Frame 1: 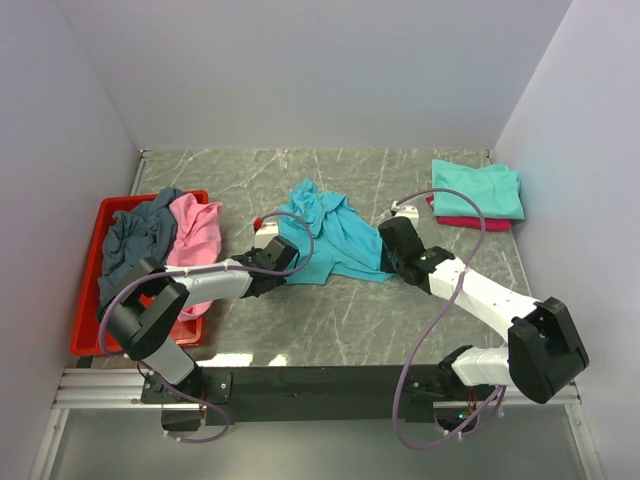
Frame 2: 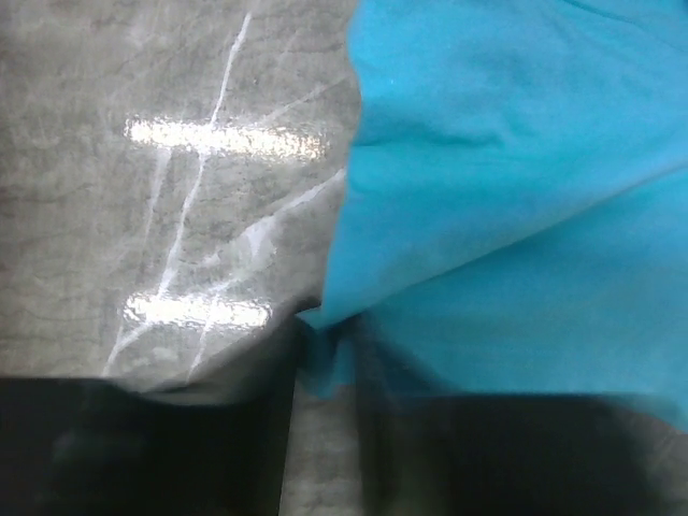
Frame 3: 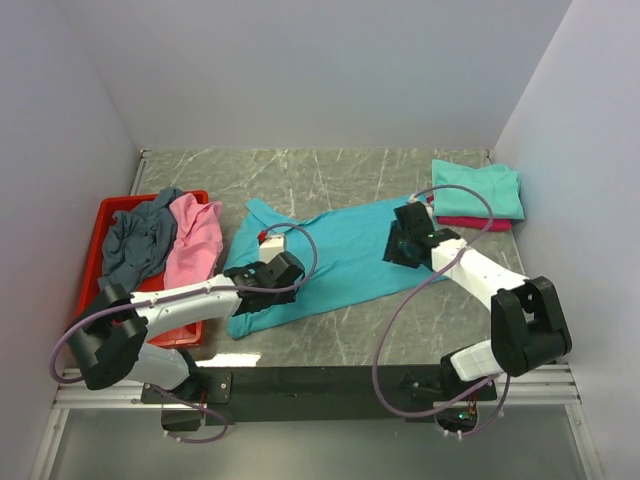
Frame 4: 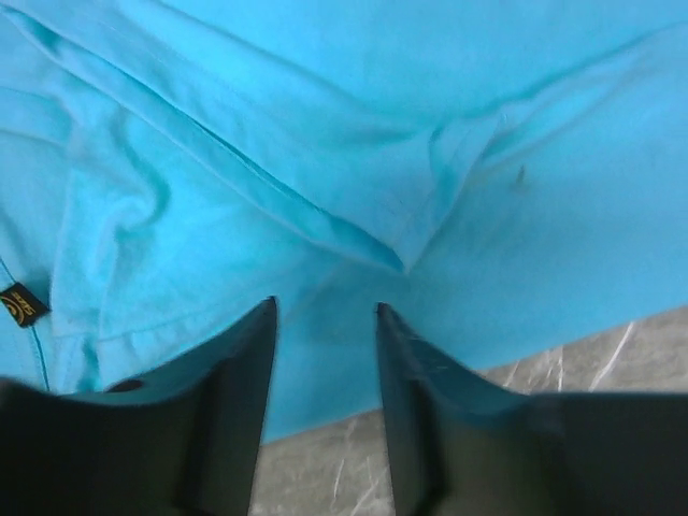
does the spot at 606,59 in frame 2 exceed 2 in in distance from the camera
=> Yes
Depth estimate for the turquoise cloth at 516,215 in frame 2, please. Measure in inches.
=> 5.5
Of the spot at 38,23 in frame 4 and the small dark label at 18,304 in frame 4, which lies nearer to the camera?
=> spot at 38,23 in frame 4
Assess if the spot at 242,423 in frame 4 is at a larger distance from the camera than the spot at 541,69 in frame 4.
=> No
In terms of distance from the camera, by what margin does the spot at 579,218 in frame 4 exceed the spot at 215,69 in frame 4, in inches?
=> 1.4
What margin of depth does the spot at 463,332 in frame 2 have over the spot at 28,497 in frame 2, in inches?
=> 4.8
